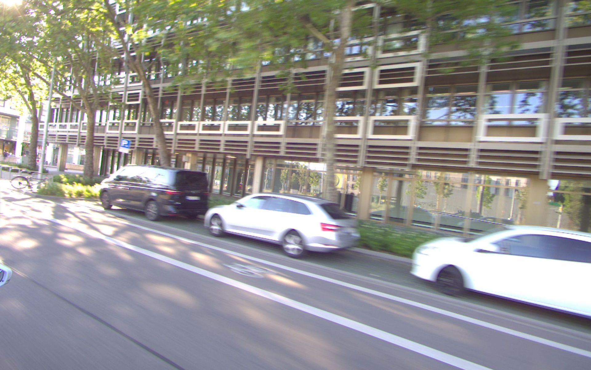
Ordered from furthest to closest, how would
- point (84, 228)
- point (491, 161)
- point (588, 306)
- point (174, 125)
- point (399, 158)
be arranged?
point (174, 125) → point (399, 158) → point (491, 161) → point (84, 228) → point (588, 306)

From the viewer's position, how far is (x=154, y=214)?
417 inches

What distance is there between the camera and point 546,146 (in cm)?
1191

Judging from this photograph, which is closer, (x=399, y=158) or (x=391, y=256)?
(x=391, y=256)

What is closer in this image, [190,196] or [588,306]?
[588,306]

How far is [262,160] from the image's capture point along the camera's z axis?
800 inches

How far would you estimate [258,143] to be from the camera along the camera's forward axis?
66.1 ft

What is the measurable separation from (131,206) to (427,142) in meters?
12.8

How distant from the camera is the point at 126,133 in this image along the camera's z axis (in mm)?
26714

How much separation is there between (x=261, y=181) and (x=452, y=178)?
11344 millimetres

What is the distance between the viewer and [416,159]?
47.9ft

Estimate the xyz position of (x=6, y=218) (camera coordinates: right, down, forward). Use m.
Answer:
(-7.62, 0.63, 7.98)

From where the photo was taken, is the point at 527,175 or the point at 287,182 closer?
the point at 527,175

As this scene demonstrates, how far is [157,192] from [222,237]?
3234mm

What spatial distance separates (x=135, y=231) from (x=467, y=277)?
8.25 m

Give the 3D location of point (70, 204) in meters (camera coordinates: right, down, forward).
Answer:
(-9.66, 0.47, 12.99)

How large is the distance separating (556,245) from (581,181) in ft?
34.8

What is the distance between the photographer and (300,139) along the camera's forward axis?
62.1 feet

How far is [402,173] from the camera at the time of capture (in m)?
16.5

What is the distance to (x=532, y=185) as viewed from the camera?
43.1 ft

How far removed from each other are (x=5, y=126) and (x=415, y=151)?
275 ft

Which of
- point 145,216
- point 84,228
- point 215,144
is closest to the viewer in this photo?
point 84,228

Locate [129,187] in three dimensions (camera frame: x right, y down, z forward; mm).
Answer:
(-6269, -214, 11353)
